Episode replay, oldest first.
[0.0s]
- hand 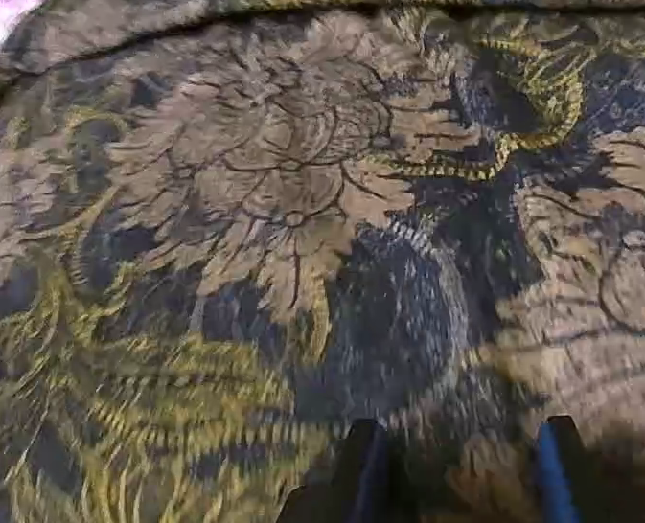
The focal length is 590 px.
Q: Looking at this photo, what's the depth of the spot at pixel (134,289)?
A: ~18.0 cm
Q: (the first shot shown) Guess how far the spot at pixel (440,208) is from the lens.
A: ~15.3 cm
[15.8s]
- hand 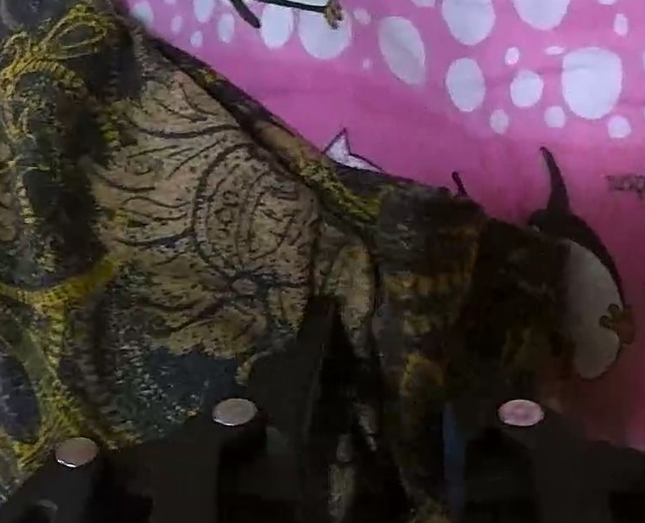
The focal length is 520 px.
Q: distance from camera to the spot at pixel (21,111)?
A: ~12.5 cm
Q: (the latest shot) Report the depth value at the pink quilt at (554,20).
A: ~12.7 cm
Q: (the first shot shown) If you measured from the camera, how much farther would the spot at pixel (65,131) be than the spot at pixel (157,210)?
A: ~6.5 cm
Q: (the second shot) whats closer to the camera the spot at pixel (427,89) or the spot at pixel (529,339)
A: the spot at pixel (529,339)
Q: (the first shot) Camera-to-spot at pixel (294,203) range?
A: ~17.4 cm
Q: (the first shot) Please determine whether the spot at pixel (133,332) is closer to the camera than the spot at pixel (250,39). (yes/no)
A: yes
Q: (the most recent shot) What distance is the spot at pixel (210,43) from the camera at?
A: ~14.6 cm
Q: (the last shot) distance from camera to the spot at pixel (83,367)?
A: ~11.6 cm
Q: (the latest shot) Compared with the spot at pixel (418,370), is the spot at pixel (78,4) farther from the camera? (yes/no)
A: yes
